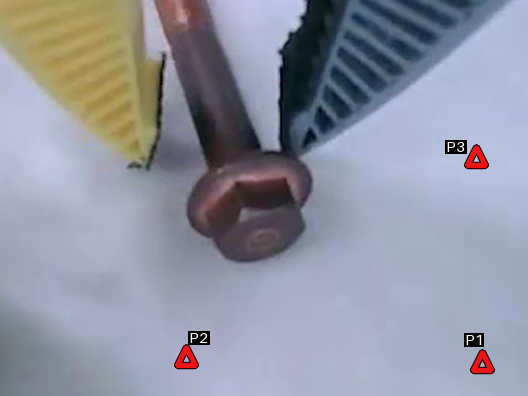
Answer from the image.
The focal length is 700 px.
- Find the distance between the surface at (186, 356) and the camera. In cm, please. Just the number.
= 11.7
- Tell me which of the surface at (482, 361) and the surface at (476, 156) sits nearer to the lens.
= surface at (482, 361)
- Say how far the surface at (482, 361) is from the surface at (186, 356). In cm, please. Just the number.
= 5.1
